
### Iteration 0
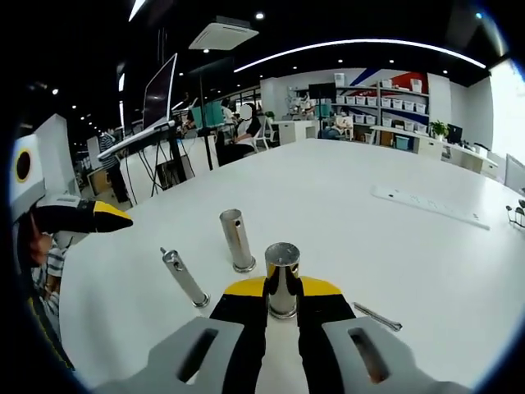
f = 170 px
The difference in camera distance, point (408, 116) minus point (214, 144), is 119.7 centimeters.

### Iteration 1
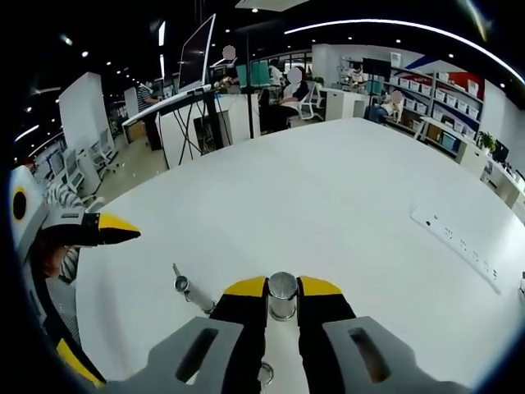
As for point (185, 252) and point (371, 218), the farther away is point (371, 218).
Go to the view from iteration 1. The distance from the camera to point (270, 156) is 39.4 centimeters.
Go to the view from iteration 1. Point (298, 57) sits 419.0 centimeters from the camera.

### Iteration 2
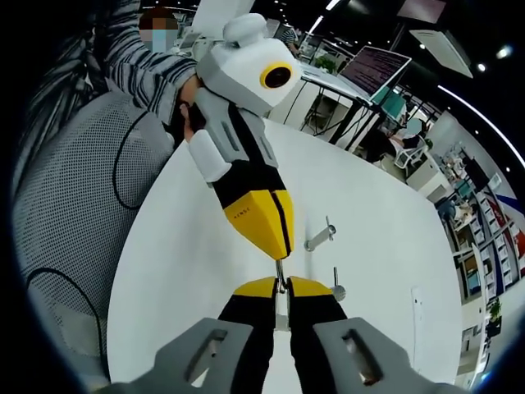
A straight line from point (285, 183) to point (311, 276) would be 17.5 centimeters long.
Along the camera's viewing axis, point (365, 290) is 24.8 centimeters out.
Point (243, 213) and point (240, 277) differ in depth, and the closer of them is point (243, 213).

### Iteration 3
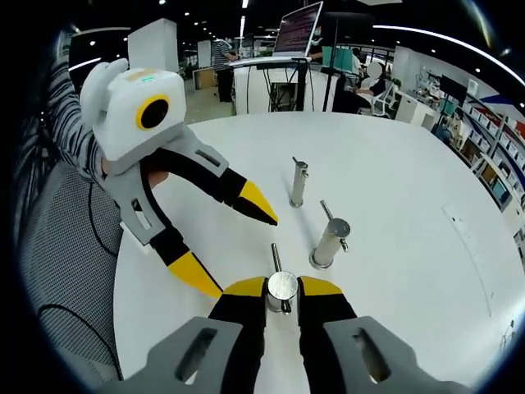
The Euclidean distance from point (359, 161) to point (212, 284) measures 32.7 centimeters.
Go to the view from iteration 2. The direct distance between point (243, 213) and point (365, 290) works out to 28.0 centimeters.
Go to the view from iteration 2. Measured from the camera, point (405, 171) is 289.3 centimeters away.
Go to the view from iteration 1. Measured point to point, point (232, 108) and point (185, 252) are 189.4 centimeters apart.
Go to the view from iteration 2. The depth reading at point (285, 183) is 32.9 centimeters.
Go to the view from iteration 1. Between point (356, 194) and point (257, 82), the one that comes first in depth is point (356, 194).
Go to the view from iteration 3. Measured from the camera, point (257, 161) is 29.6 centimeters away.
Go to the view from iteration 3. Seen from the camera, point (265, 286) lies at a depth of 10.2 centimeters.
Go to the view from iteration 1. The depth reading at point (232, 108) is 170.8 centimeters.
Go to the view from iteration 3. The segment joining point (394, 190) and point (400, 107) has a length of 341.4 centimeters.
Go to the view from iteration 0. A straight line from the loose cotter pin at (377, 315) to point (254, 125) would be 256.1 centimeters long.
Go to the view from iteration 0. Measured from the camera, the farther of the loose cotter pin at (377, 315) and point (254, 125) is point (254, 125).
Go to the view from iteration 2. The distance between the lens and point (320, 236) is 23.3 centimeters.
